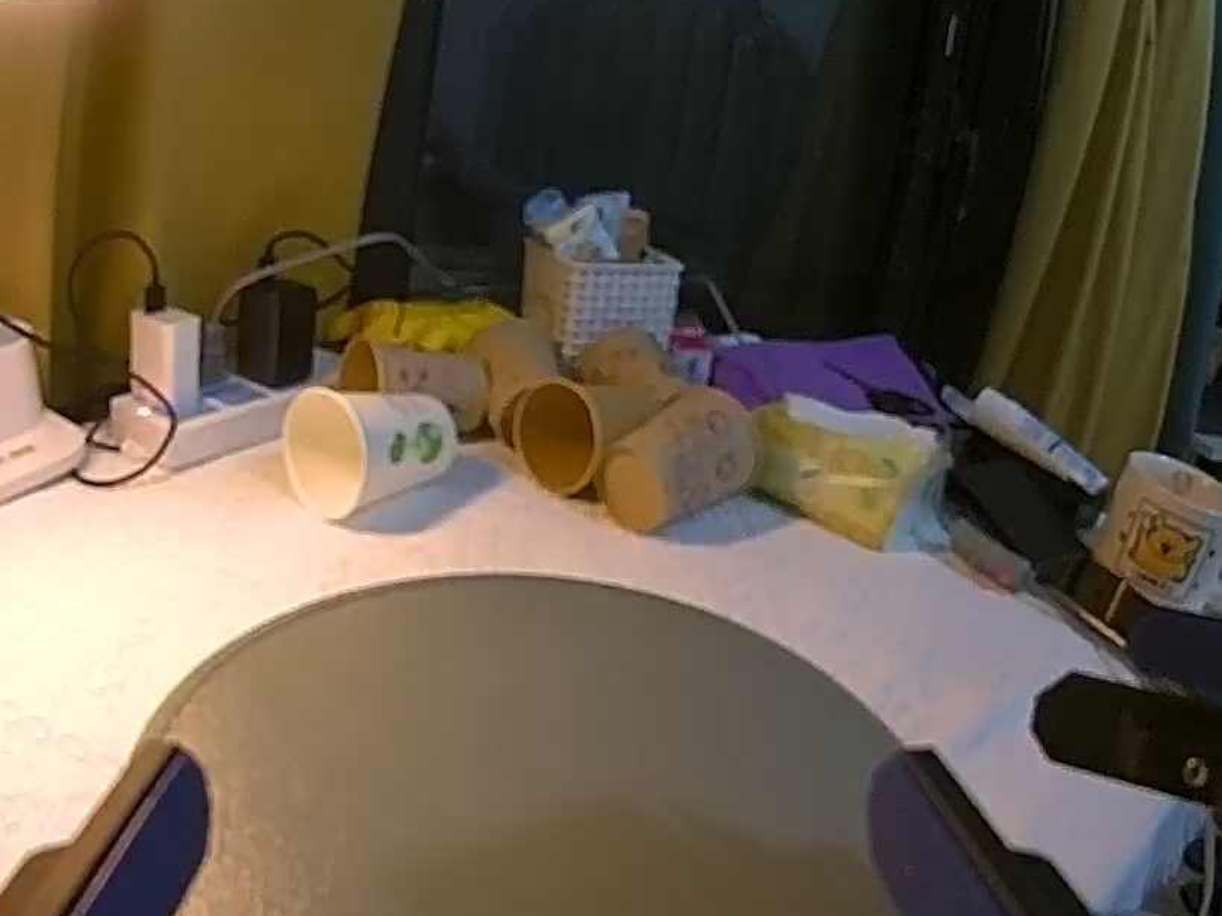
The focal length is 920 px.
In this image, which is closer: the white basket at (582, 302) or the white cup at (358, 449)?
Should be the white cup.
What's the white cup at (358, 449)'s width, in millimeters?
The white cup at (358, 449): about 60 mm.
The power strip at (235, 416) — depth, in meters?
Close to 0.55 m.
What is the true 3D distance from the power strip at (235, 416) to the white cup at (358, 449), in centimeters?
Roughly 13 cm in a straight line.
